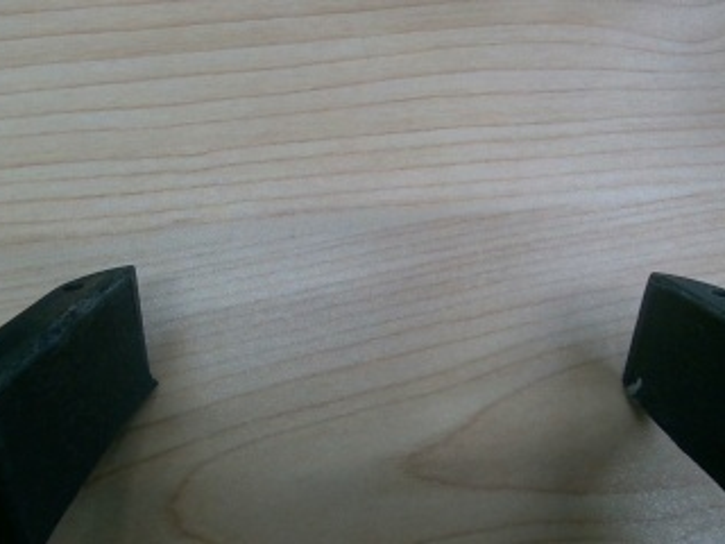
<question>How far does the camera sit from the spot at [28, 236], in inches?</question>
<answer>Depth: 4.2 inches.</answer>
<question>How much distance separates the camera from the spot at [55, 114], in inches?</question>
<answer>Depth: 4.8 inches.</answer>
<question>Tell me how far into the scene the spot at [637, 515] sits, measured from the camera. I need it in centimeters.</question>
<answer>Close to 9.1 centimeters.</answer>
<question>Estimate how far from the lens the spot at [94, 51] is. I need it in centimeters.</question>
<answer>Approximately 13.2 centimeters.</answer>
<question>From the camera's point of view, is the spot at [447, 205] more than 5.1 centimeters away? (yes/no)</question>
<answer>yes</answer>
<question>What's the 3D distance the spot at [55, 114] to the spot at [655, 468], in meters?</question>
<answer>~0.157 meters</answer>
